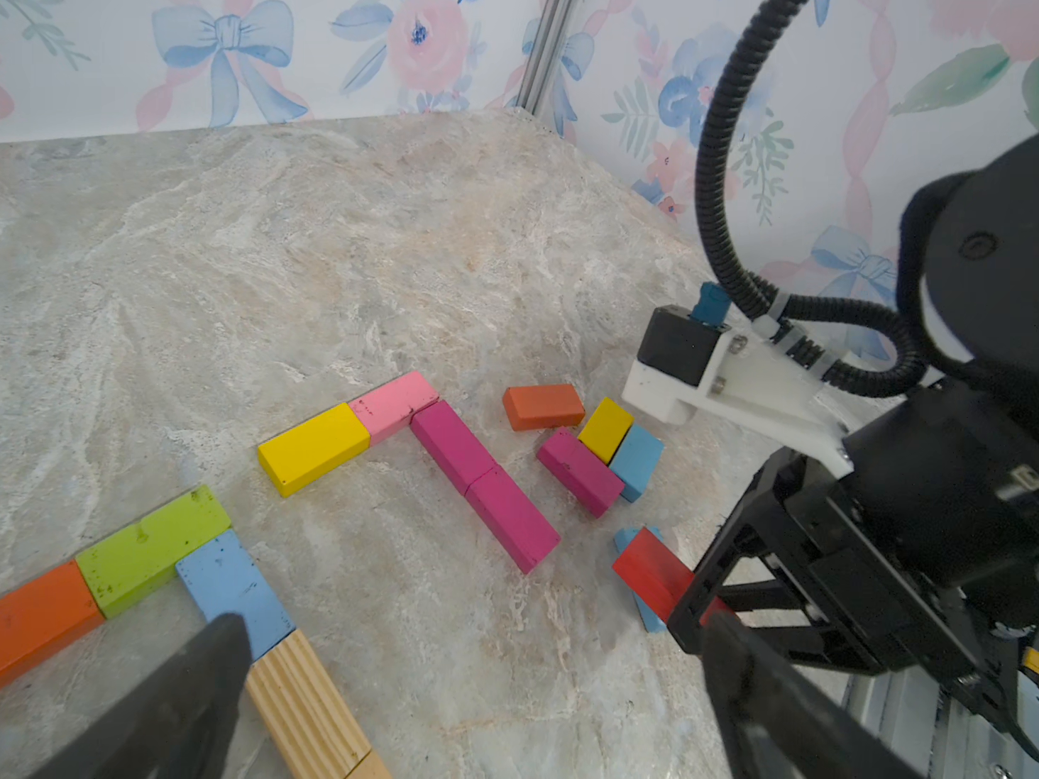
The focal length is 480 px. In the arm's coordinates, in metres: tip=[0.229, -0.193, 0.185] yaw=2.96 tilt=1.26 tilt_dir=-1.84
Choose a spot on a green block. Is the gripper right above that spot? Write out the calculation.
Green block: at (152, 552)
Going straight down, the gripper lands at: (379, 761)
Error right in the picture ≈ -0.118 m
Error up in the picture ≈ 0.069 m
Picture right, in the arm's axes = (cos(yaw), sin(yaw)) = (cos(2.96), sin(2.96)) = (-0.984, 0.181)
Picture up, in the arm's axes = (-sin(yaw), cos(yaw)) = (-0.181, -0.984)
Move = error right × picture right + error up × picture up = -0.118 × (-0.984, 0.181) + 0.069 × (-0.181, -0.984) = (0.104, -0.089) m
New position = tip + move = (0.229, -0.193) + (0.104, -0.089) = (0.333, -0.282) m
Length of the move = √(0.104² + (-0.089)²) = 0.137 m
Lined up (within 0.02 m)? 0.137 ≥ 0.02, so no
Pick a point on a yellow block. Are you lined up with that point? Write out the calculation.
Yellow block: at (313, 447)
Going straight down, the gripper lands at: (379, 761)
Error right in the picture ≈ -0.059 m
Error up in the picture ≈ 0.135 m
Picture right, in the arm's axes = (cos(yaw), sin(yaw)) = (cos(2.96), sin(2.96)) = (-0.984, 0.181)
Picture up, in the arm's axes = (-sin(yaw), cos(yaw)) = (-0.181, -0.984)
Move = error right × picture right + error up × picture up = -0.059 × (-0.984, 0.181) + 0.135 × (-0.181, -0.984) = (0.034, -0.144) m
New position = tip + move = (0.229, -0.193) + (0.034, -0.144) = (0.263, -0.337) m
Length of the move = √(0.034² + (-0.144)²) = 0.148 m
Lined up (within 0.02 m)? 0.148 ≥ 0.02, so no
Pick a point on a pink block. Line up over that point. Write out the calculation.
Pink block: at (393, 404)
Going straight down, the gripper lands at: (379, 761)
Error right in the picture ≈ -0.017 m (measured parallel to the ground, though from here the point appears right of the landing spot)
Error up in the picture ≈ 0.176 m
Picture right, in the arm's axes = (cos(yaw), sin(yaw)) = (cos(2.96), sin(2.96)) = (-0.984, 0.181)
Picture up, in the arm's axes = (-sin(yaw), cos(yaw)) = (-0.181, -0.984)
Move = error right × picture right + error up × picture up = -0.017 × (-0.984, 0.181) + 0.176 × (-0.181, -0.984) = (-0.015, -0.176) m
New position = tip + move = (0.229, -0.193) + (-0.015, -0.176) = (0.214, -0.369) m
Length of the move = √((-0.015)² + (-0.176)²) = 0.177 m
Lined up already (within 0.02 m)? 0.177 ≥ 0.02, so no
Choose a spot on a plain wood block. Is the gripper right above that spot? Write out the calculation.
Plain wood block: at (306, 709)
Going straight down, the gripper lands at: (379, 761)
Error right in the picture ≈ -0.034 m
Error up in the picture ≈ 0.014 m
Picture right, in the arm's axes = (cos(yaw), sin(yaw)) = (cos(2.96), sin(2.96)) = (-0.984, 0.181)
Picture up, in the arm's axes = (-sin(yaw), cos(yaw)) = (-0.181, -0.984)
Move = error right × picture right + error up × picture up = -0.034 × (-0.984, 0.181) + 0.014 × (-0.181, -0.984) = (0.031, -0.020) m
New position = tip + move = (0.229, -0.193) + (0.031, -0.020) = (0.260, -0.213) m
Length of the move = √(0.031² + (-0.020)²) = 0.037 m
Lined up (within 0.02 m)? 0.037 ≥ 0.02, so no
